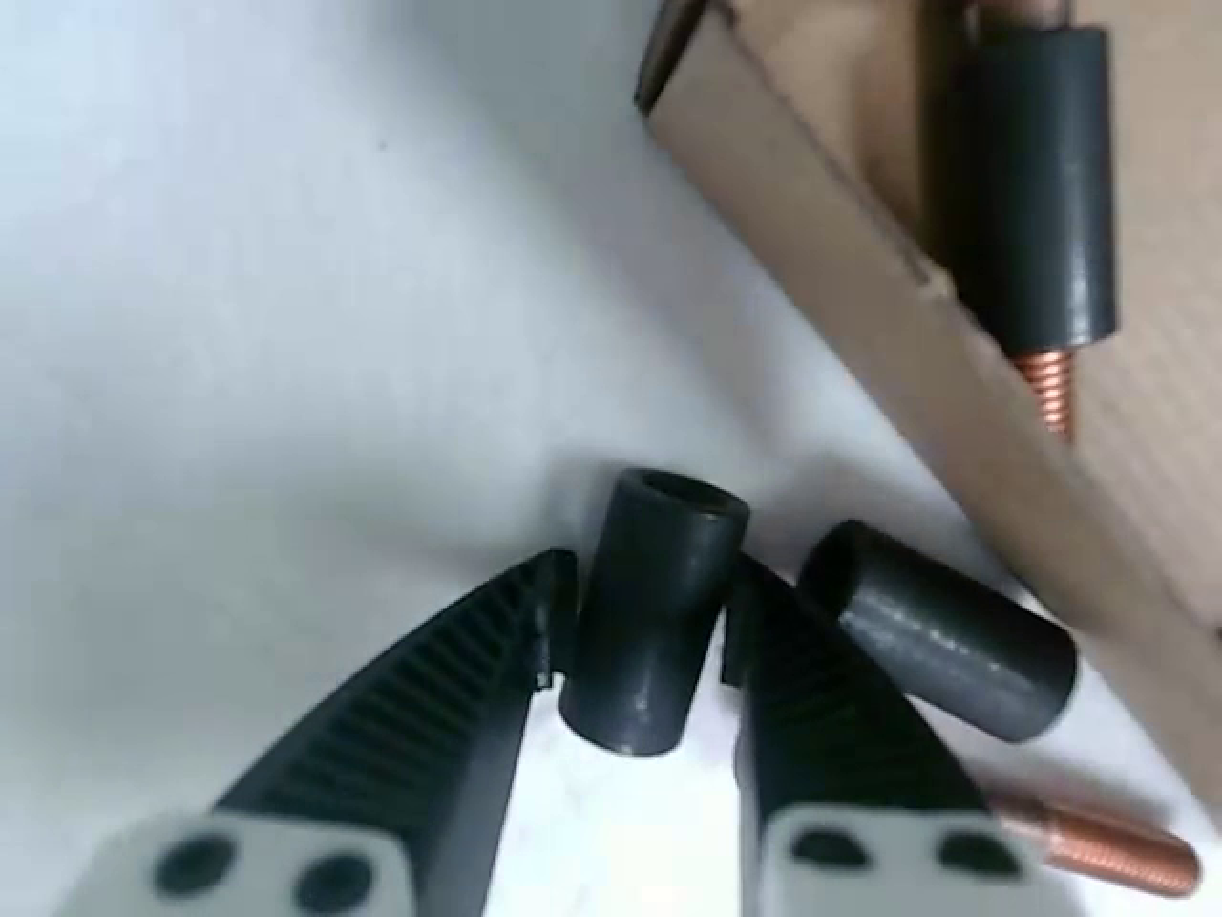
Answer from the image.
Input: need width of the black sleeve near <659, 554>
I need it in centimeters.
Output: 1.9 cm
